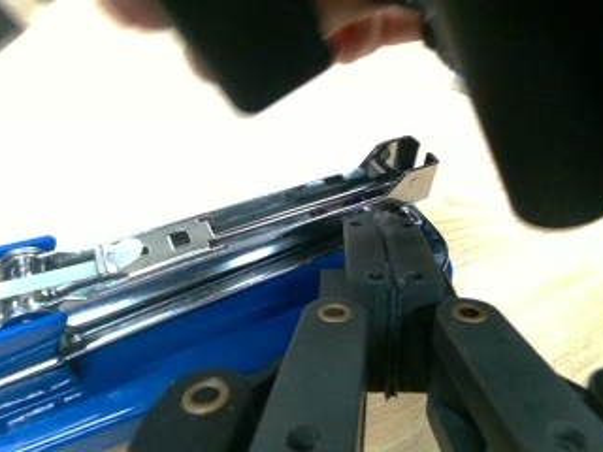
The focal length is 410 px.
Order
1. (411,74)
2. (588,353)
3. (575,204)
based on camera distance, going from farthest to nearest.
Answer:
1. (411,74)
2. (588,353)
3. (575,204)

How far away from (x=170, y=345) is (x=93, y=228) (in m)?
0.075

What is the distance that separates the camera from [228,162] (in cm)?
17.7

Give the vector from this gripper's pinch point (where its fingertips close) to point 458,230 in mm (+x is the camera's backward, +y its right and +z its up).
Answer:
(-41, 41, 6)

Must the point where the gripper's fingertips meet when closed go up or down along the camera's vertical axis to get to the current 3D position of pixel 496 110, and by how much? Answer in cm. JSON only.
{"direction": "up", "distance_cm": 2.6}

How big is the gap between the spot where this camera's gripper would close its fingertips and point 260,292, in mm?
37

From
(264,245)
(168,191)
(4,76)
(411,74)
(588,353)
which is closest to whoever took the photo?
(264,245)

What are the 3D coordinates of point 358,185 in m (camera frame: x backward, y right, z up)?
(-0.104, 0.015, 0.010)

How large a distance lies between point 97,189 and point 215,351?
10.1 centimetres

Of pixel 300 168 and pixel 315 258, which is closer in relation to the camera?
pixel 315 258

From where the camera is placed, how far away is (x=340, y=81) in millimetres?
242

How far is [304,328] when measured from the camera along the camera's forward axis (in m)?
0.064

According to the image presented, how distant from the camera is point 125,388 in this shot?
0.286 feet

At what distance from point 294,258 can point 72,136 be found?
14.2 centimetres

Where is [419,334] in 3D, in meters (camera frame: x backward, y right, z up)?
(-0.074, 0.022, -0.020)

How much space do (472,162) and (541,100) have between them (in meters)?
0.137

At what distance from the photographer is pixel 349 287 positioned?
0.250 ft

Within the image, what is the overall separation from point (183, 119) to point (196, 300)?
0.127 m

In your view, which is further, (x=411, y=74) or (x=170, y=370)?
(x=411, y=74)

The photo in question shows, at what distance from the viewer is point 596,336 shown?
0.396 feet

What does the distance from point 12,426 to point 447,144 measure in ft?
0.625

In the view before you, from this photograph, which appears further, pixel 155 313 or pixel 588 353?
pixel 588 353

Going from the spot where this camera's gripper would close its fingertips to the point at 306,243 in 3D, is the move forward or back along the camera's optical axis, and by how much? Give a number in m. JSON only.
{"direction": "back", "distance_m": 0.017}

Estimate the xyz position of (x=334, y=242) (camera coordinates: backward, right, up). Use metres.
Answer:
(-0.097, 0.008, -0.004)

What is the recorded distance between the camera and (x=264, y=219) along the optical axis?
94 millimetres

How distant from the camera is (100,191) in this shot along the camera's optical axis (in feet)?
0.523

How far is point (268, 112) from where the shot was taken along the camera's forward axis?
0.211 meters
